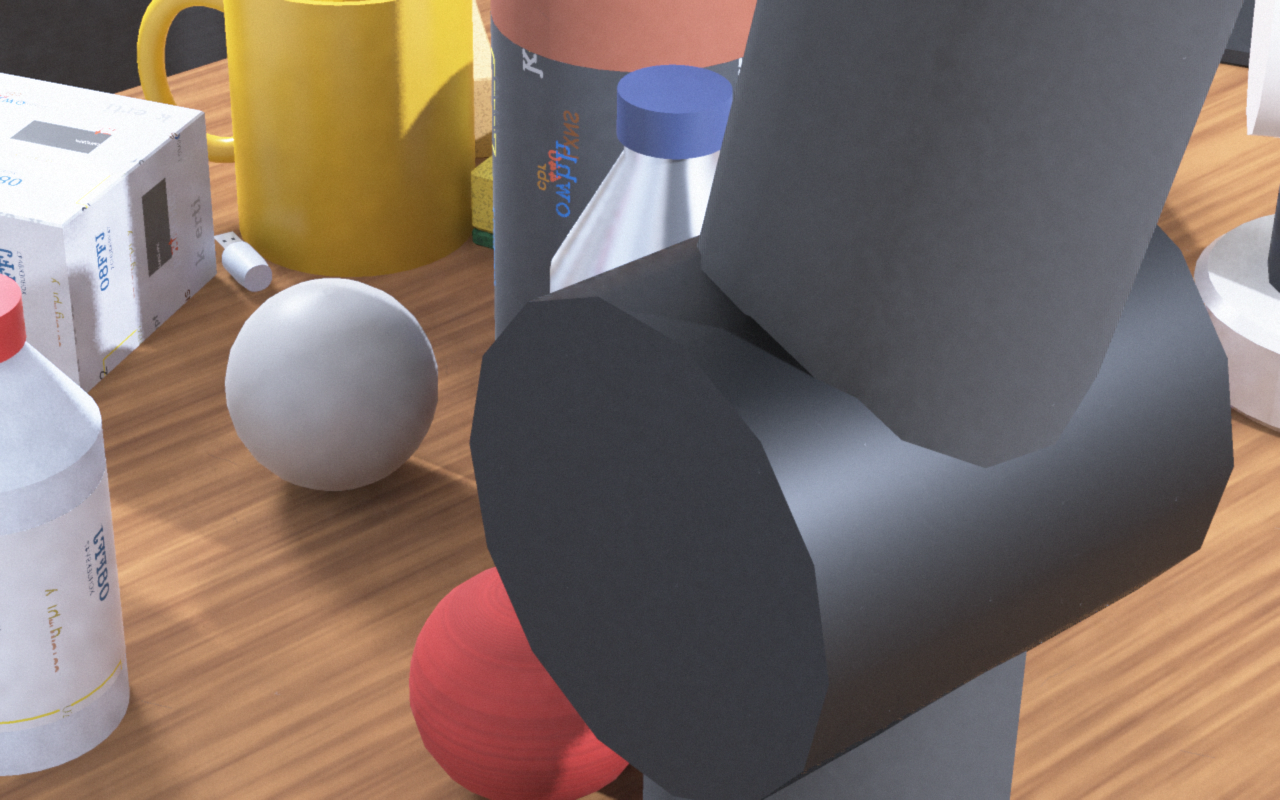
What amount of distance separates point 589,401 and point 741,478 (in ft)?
0.141

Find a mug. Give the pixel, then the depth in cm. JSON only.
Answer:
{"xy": [341, 127], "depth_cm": 93.7}

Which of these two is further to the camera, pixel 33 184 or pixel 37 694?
pixel 33 184

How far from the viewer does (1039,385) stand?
0.486 m

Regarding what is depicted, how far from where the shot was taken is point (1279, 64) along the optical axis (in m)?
0.826

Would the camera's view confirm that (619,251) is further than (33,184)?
No

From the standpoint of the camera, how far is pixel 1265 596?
0.808m

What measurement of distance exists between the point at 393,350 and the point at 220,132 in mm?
285

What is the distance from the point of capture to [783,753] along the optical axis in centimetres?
49.6

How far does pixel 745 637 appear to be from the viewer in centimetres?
49.3

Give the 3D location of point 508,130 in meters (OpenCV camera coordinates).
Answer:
(-0.039, -0.079, 0.787)

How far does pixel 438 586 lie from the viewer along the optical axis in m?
0.805

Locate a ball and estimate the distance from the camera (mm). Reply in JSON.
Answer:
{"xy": [332, 384], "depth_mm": 806}

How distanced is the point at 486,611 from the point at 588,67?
6.42 inches

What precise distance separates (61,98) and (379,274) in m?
0.128

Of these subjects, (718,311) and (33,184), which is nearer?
(718,311)

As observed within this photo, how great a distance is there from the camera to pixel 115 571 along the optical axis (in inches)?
28.77

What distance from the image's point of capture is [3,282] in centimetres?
69.2

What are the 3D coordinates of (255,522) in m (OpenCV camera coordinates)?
(-0.120, 0.038, 0.833)
